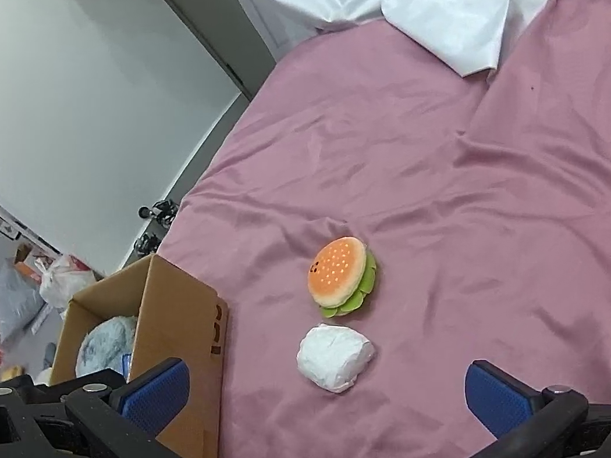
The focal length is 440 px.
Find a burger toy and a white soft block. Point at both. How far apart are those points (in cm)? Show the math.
Burger toy: at (341, 274), depth ≈ 30.6 cm
White soft block: at (335, 355), depth ≈ 27.7 cm
Offset across the image ≈ 5.2 cm
Depth offset = 30.6 − 27.7 = 2.9 cm
Total distance = √(offset across the image² + depth offset²) = √(5.2² + 2.9²) = 6.0 cm
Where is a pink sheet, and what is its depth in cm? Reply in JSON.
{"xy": [577, 219], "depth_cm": 25.3}
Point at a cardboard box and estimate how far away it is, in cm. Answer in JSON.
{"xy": [183, 316], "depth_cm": 33.7}
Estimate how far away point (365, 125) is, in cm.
43.8
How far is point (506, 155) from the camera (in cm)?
31.2
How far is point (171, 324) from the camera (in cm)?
32.4
